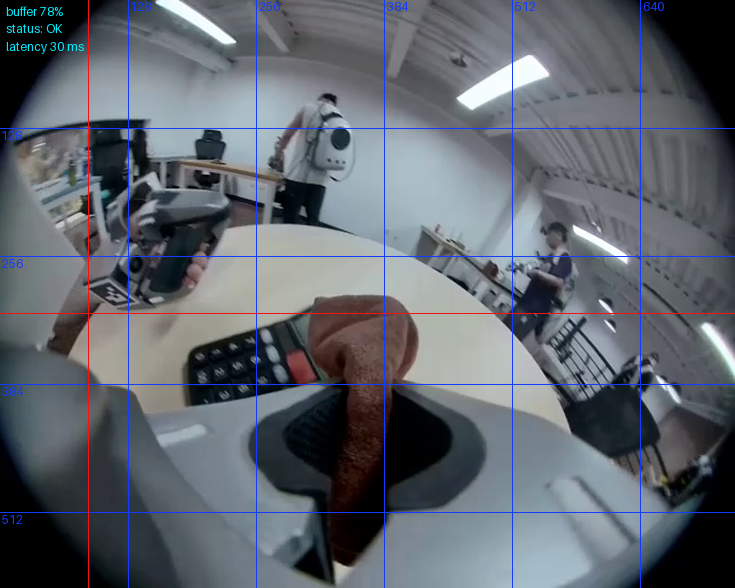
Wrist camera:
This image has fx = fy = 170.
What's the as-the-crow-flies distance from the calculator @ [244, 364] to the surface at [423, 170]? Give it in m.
approximately 3.26 metres

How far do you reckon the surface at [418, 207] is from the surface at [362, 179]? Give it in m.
approximately 1.07 metres

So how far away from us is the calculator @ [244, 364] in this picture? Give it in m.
approximately 0.13 metres

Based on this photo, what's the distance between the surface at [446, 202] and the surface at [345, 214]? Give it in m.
approximately 1.80 metres

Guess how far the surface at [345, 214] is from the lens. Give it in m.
approximately 2.87 metres

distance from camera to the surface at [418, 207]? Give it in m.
approximately 2.78 metres

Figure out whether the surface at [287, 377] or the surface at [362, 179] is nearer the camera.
the surface at [287, 377]

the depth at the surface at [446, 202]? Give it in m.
approximately 2.71 metres

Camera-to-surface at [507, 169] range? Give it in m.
approximately 2.24 metres

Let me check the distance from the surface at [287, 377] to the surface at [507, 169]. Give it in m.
approximately 4.08 metres

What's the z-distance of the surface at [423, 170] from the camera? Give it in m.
approximately 2.42 metres

